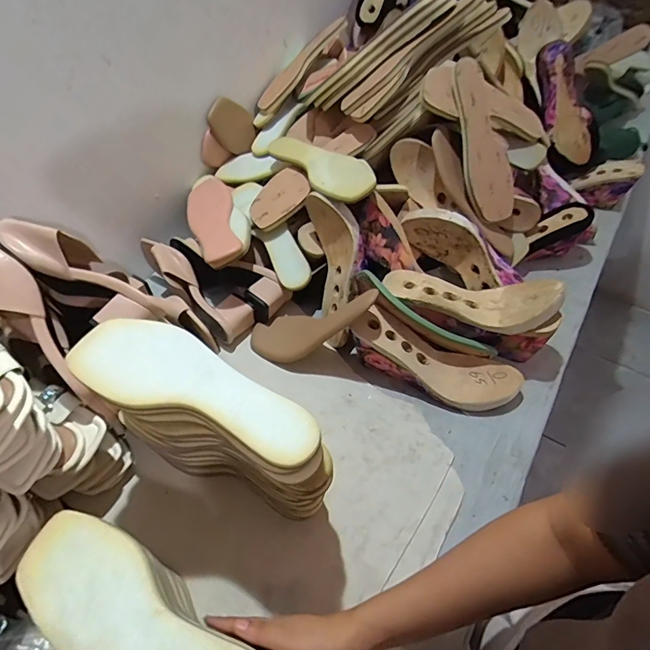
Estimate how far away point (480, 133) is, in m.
0.678
